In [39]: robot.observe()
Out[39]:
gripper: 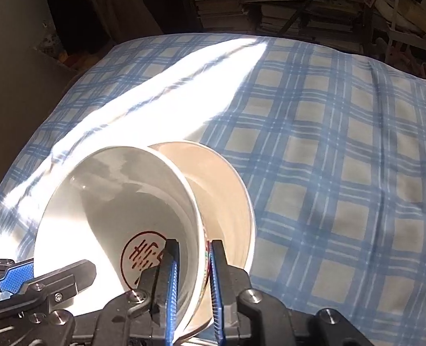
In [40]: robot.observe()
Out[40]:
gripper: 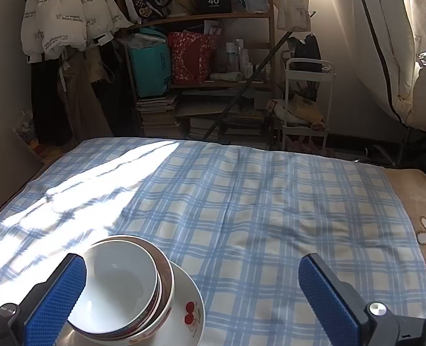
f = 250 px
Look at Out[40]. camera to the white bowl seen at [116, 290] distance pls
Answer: Maybe 24.0 cm.
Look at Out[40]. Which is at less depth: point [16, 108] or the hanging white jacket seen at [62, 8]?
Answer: It looks like the hanging white jacket seen at [62, 8] is nearer.
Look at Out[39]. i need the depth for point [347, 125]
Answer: About 22.9 cm.
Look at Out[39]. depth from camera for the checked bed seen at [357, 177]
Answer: The camera is 19.9 cm from the checked bed seen at [357, 177].
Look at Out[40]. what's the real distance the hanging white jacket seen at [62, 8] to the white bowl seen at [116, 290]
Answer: Best guess: 98.3 cm.
